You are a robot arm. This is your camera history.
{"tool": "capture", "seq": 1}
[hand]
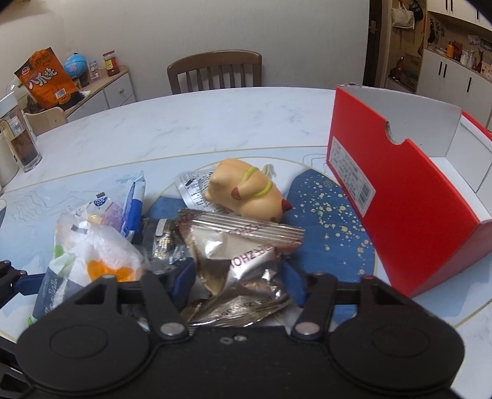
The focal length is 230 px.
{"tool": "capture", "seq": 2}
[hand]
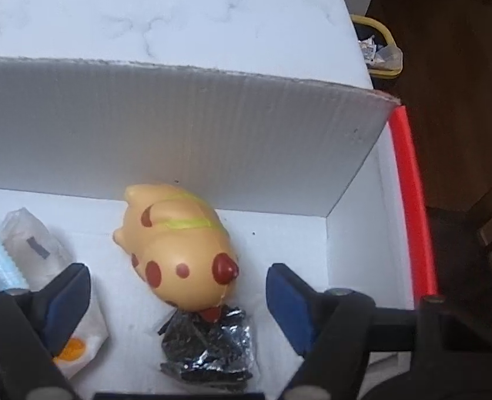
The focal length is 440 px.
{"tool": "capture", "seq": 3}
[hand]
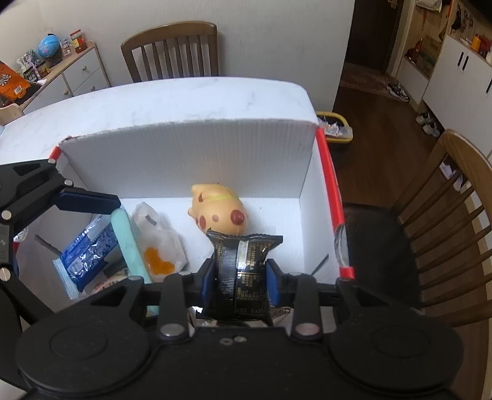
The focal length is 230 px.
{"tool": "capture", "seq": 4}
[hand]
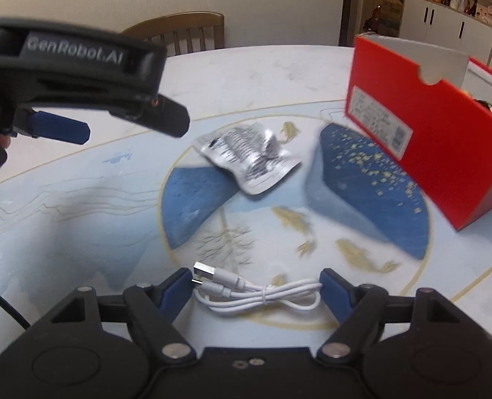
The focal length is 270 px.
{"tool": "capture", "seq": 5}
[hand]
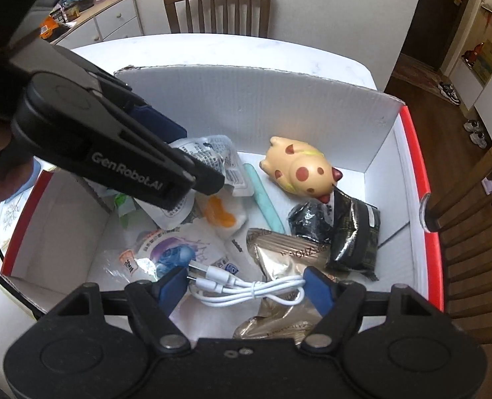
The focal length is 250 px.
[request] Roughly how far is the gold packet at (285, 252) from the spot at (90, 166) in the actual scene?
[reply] 13.9 cm
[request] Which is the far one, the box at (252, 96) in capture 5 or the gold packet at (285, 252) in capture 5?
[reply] The box
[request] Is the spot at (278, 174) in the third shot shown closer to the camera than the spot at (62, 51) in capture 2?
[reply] Yes
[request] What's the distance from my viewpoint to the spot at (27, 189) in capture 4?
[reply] 24.9 cm
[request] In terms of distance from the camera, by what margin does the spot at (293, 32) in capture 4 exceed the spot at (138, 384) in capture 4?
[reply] 104.0 cm
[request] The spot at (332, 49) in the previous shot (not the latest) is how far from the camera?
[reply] 53.2 cm
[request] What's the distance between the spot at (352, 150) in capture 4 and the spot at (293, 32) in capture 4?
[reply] 110.3 cm
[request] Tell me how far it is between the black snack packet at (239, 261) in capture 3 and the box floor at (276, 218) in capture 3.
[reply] 12.2 cm
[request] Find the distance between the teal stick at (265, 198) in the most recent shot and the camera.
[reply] 23.6 cm
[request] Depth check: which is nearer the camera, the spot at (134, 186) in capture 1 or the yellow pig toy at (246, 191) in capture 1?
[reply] The yellow pig toy at (246, 191) in capture 1
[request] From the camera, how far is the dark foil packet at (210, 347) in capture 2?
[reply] 19.3 cm
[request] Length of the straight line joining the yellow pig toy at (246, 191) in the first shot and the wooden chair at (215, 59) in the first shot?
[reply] 99.5 cm
